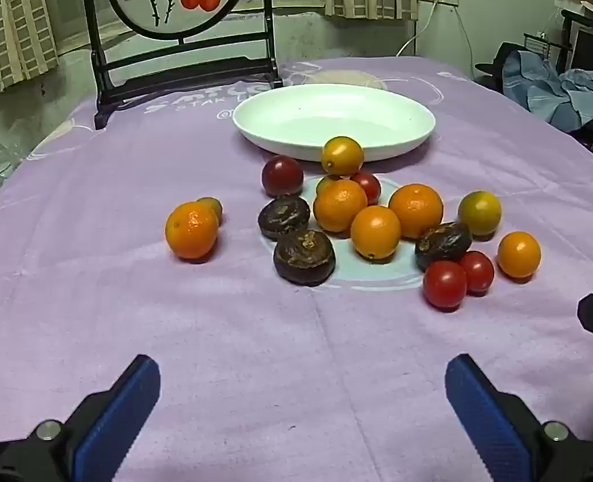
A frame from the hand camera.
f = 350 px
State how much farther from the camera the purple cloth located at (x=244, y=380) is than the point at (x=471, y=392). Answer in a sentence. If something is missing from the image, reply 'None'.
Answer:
That's about 3.9 inches.
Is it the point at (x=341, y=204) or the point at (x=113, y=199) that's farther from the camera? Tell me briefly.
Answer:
Looks like the point at (x=113, y=199).
